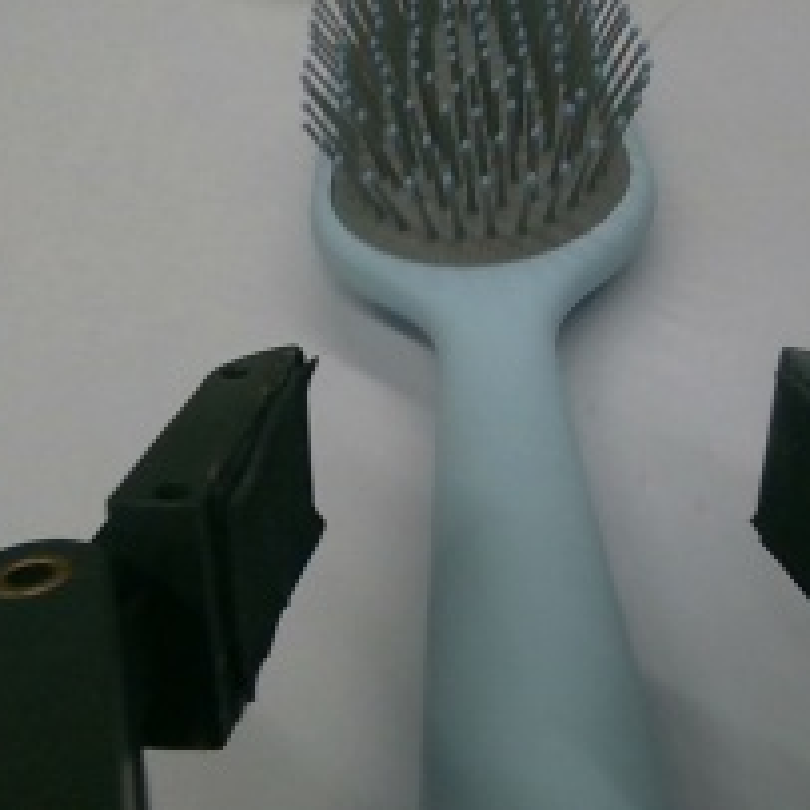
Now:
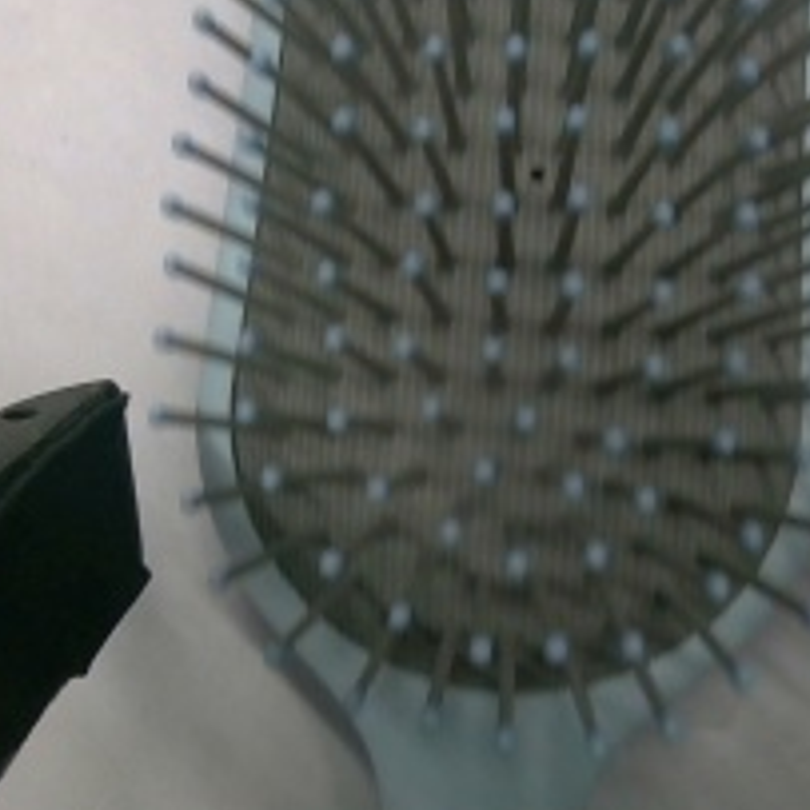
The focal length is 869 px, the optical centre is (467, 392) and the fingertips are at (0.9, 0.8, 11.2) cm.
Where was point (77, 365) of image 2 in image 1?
[261, 331]
